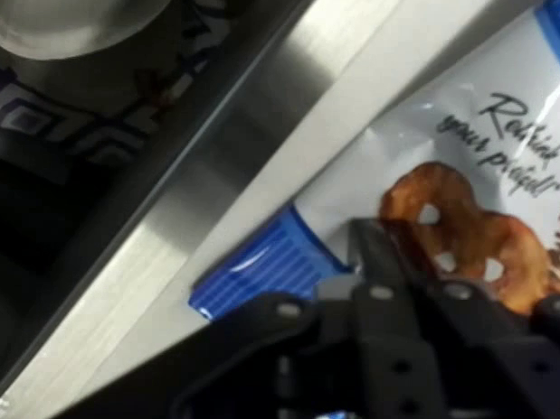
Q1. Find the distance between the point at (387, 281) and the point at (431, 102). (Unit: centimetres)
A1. 5.2 centimetres

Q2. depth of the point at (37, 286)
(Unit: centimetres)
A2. 24.2 centimetres

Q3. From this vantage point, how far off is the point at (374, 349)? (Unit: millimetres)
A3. 103 millimetres

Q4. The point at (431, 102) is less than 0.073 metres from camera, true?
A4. No

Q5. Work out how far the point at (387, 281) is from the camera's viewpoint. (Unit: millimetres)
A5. 133 millimetres

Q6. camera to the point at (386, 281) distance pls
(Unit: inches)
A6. 5.2 inches

